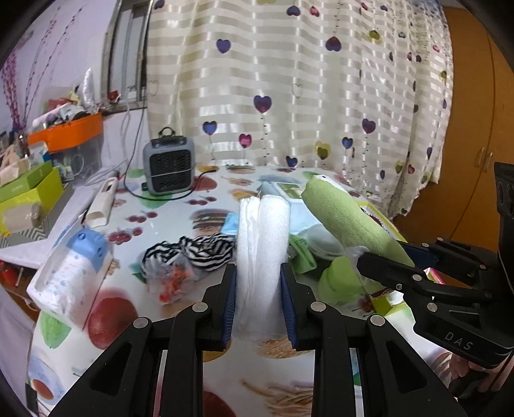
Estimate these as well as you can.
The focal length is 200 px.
Question: What's the length of the vector from the white cloth at (263, 233) to the striped cloth at (206, 252)? Tell me briefly.
Answer: From the white cloth at (263, 233) to the striped cloth at (206, 252) it is 169 millimeters.

Question: Planning a pinch grasp on the white cloth at (263, 233): how wide is it? Tell me briefly.
Answer: The width across the white cloth at (263, 233) works out to 25 millimeters.

Question: please estimate depth for the white cloth at (263, 233)
Tell me briefly.
Answer: Along the camera's viewing axis, the white cloth at (263, 233) is 127 millimeters out.

